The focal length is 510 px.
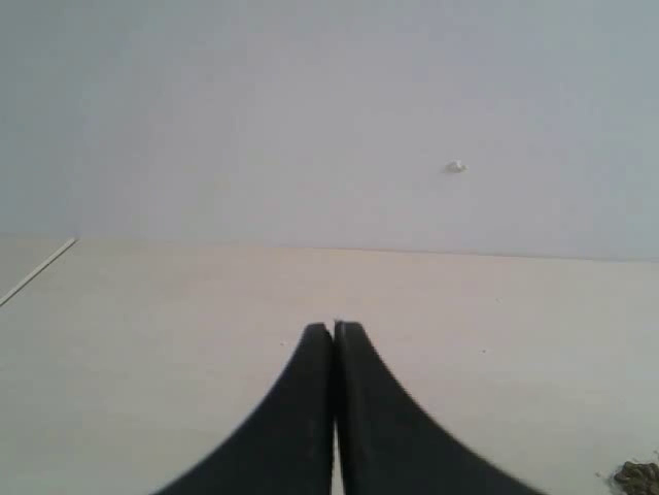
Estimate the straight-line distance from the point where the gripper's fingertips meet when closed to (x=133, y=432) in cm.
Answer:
34.2

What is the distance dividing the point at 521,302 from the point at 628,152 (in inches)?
8.94

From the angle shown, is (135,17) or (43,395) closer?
(43,395)

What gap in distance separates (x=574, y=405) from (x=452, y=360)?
107mm

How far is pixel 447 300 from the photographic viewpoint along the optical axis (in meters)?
0.59

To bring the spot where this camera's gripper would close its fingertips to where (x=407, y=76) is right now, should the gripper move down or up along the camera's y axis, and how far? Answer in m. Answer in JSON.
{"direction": "up", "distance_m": 0.202}

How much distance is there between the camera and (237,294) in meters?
0.59

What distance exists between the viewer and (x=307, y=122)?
0.62 metres

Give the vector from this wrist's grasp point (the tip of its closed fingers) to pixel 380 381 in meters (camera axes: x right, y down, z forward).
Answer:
(0.007, -0.005, -0.031)

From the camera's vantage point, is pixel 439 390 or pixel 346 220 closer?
pixel 439 390

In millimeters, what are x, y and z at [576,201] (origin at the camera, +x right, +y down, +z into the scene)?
(317, -29, 653)

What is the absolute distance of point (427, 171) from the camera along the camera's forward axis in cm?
64.1

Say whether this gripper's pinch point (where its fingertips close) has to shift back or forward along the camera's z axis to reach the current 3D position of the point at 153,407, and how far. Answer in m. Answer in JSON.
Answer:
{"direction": "forward", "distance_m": 0.301}

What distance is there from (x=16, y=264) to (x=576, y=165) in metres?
0.71

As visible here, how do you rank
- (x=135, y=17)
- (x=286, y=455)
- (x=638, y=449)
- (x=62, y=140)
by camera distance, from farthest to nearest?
(x=62, y=140)
(x=135, y=17)
(x=638, y=449)
(x=286, y=455)

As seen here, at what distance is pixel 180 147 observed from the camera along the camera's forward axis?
2.101 ft

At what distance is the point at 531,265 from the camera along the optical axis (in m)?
0.68

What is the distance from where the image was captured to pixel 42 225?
2.309 feet

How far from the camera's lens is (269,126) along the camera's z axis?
62.2cm

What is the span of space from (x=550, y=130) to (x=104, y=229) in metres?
0.59

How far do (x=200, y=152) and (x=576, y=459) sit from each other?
50.9cm

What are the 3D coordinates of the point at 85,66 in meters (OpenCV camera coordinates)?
(-0.282, -0.184, 0.597)

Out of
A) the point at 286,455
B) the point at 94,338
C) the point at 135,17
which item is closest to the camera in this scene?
the point at 286,455

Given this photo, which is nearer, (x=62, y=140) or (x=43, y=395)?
(x=43, y=395)

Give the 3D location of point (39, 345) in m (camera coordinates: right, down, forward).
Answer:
(-0.278, 0.117, 0.494)

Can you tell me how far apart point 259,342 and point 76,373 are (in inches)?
6.49

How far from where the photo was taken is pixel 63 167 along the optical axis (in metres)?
0.66
